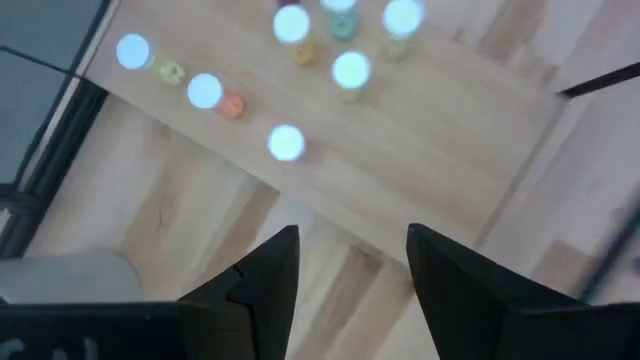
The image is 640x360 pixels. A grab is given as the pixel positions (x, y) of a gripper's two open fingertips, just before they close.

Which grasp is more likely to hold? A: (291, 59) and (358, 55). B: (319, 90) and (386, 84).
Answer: B

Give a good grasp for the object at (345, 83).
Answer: [[323, 83], [381, 81]]

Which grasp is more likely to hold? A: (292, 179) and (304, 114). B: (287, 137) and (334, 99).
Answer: A

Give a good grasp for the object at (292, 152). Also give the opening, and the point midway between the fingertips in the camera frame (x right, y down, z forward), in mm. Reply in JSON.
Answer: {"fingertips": [[282, 173], [305, 120]], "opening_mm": 47, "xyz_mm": [-24, -30, 266]}

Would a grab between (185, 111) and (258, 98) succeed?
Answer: Yes

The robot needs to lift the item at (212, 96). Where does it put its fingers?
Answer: [[208, 124], [234, 75]]

